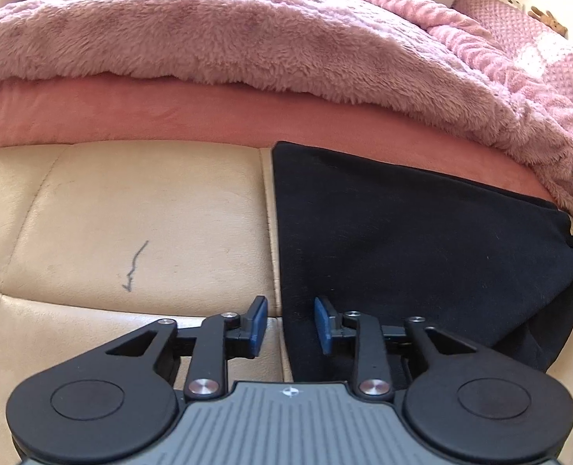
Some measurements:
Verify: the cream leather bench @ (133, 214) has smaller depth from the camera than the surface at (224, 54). yes
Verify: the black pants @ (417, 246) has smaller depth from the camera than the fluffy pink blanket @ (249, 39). yes
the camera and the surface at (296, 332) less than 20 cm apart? yes
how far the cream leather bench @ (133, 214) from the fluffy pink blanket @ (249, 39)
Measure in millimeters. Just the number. 203
